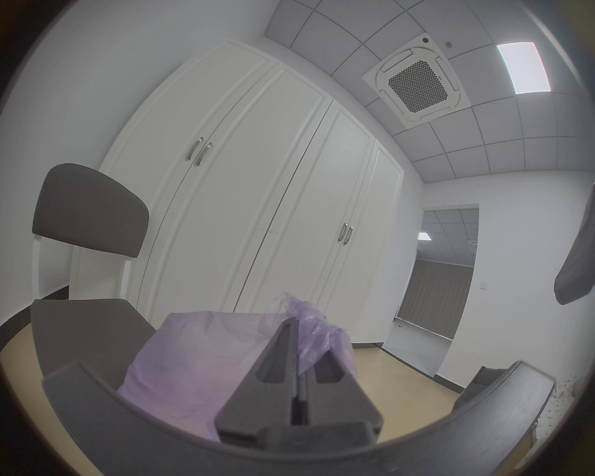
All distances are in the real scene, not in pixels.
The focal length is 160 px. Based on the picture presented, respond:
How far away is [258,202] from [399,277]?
2.333 metres

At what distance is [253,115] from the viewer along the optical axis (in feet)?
1.994

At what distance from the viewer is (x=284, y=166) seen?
68.9 cm

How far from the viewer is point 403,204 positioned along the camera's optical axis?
6.714 feet

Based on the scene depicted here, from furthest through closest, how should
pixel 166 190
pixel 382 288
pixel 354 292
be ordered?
pixel 382 288 > pixel 354 292 > pixel 166 190

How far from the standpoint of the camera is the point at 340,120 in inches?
31.97

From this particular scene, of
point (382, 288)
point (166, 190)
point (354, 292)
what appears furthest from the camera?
point (382, 288)

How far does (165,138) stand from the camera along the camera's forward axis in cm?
46.3

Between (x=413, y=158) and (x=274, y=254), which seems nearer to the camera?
(x=274, y=254)

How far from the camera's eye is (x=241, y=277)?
64.1 centimetres

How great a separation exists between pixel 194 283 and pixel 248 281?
22.2cm

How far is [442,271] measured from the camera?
4.672 meters

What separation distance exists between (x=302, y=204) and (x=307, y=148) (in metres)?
0.287

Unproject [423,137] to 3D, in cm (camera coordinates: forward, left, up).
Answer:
(162.4, -174.6, 139.4)

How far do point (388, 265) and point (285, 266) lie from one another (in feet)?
5.793

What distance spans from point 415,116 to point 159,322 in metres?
2.869

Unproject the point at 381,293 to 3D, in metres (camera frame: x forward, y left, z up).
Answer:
(1.913, -1.104, -0.724)

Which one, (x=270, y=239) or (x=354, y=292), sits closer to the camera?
(x=270, y=239)

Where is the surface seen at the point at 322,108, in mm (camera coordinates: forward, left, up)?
(757, -143, 740)

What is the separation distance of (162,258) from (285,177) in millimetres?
614

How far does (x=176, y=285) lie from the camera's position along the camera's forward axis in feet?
1.731

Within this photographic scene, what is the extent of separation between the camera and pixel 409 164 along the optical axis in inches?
84.68
